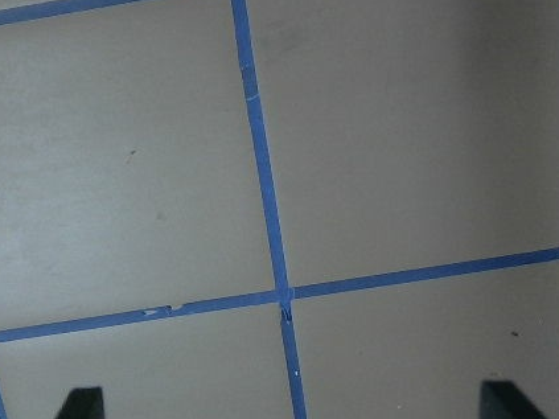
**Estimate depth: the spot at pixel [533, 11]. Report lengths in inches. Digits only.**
17.0

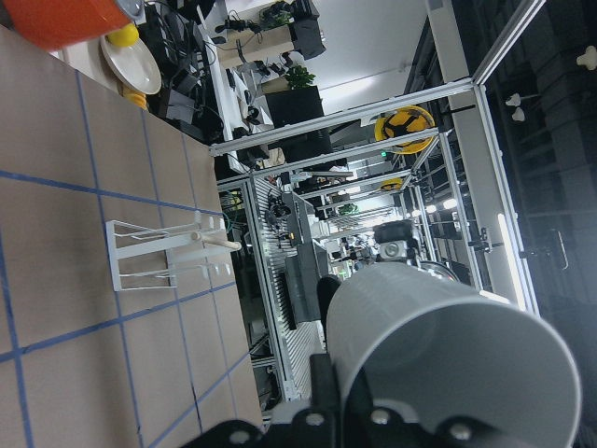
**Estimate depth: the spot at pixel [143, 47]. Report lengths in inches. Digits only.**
45.3

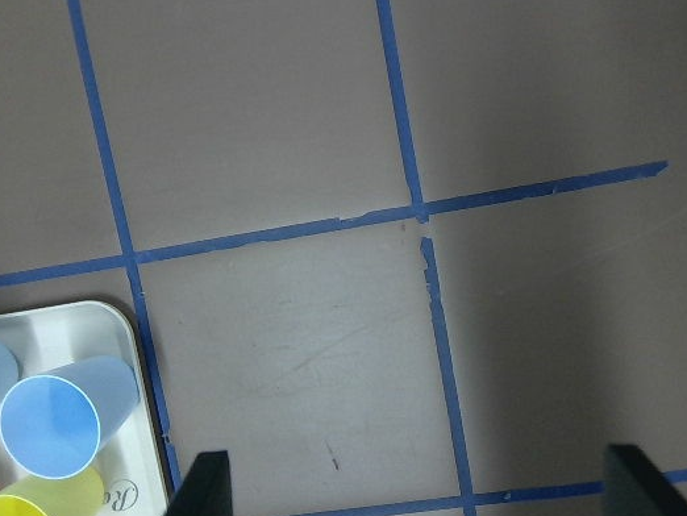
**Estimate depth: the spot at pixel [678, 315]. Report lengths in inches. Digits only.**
17.8

